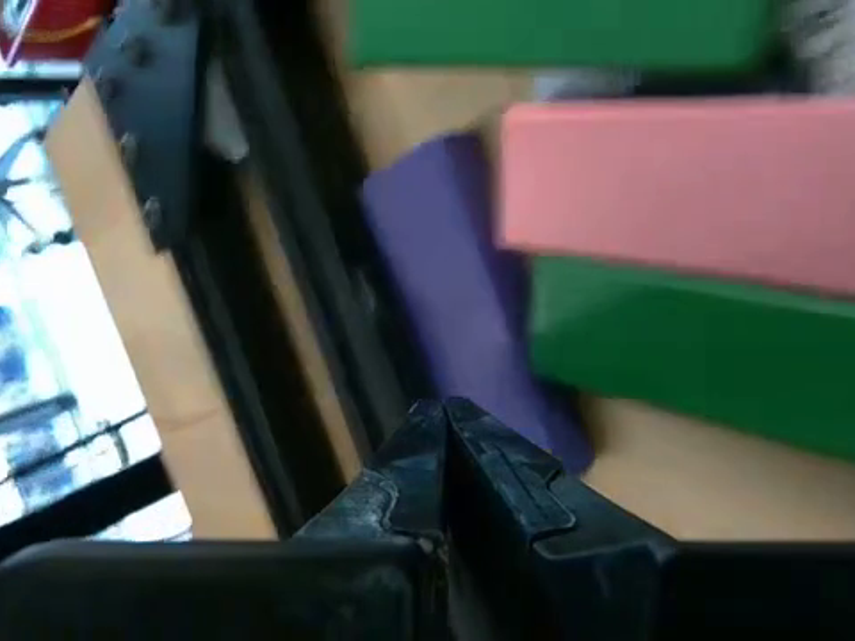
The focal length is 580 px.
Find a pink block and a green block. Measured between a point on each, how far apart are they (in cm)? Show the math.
Pink block: pixel (786, 193), depth ≈ 7.5 cm
Green block: pixel (829, 374), depth ≈ 7.8 cm
Gap across the image ≈ 2.5 cm
Depth gap = 7.8 - 7.5 = 0.3 cm
Distance = √(gap across the image² + depth gap²) = √(2.5² + 0.3²) = 2.5 cm
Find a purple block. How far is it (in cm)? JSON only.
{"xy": [460, 278], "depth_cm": 11.9}
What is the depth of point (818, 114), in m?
0.07
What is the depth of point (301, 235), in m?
0.14
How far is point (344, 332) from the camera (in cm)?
13.9
